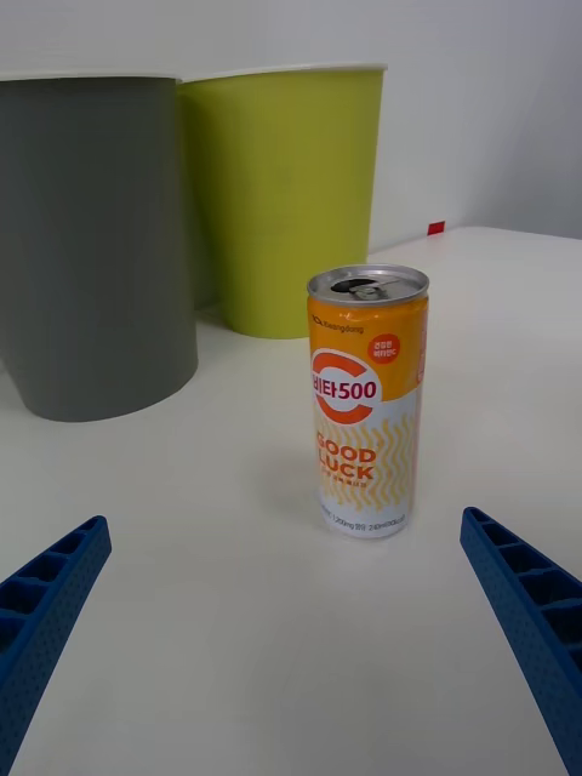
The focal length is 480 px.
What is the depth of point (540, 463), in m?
0.289
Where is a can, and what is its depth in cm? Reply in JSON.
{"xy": [366, 399], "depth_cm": 20.6}
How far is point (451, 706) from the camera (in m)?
0.173
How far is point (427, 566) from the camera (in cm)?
23.1
